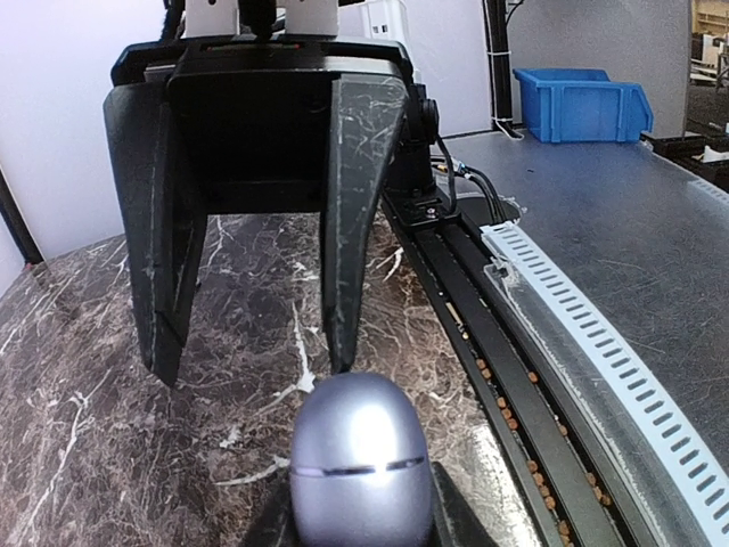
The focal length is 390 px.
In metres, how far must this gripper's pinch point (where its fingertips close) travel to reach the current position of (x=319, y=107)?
0.109

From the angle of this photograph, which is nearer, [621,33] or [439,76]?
[439,76]

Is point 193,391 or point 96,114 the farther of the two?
point 96,114

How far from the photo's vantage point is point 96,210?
2.134 ft

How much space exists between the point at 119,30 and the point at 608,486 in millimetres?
827

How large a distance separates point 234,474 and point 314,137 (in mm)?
211

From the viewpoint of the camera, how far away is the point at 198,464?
0.758 ft

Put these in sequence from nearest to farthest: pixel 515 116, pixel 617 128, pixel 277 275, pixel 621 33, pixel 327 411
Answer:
pixel 327 411 → pixel 277 275 → pixel 617 128 → pixel 515 116 → pixel 621 33

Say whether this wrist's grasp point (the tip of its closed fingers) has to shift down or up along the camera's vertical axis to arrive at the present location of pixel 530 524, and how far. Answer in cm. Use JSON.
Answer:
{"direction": "down", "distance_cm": 8.0}

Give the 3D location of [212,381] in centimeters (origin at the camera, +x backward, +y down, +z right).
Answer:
(-29.5, 8.6, -11.6)

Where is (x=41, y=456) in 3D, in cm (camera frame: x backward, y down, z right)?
(-23.9, 15.8, -27.4)

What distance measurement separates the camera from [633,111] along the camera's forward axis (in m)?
0.527

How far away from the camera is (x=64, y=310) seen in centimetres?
43.0

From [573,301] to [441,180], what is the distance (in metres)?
0.280

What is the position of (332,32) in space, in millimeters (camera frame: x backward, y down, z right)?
(-114, -82, -8)

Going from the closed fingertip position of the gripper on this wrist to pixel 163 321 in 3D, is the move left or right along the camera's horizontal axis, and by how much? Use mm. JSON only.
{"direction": "left", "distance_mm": 47}

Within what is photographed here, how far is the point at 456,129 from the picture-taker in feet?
2.256

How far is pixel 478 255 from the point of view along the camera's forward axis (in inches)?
14.64

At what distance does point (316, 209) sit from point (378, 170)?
0.201 feet

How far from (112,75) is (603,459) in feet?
0.972

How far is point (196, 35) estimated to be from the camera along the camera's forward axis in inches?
4.14

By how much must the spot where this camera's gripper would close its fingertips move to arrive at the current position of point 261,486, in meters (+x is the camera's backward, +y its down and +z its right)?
(-0.122, 0.077, -0.061)

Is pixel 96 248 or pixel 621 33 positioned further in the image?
pixel 621 33

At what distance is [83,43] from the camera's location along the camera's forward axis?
1.583ft

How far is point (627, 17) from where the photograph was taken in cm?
70.8

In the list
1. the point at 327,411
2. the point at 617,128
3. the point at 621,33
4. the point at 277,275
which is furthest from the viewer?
the point at 621,33

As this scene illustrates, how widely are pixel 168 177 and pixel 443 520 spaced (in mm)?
102
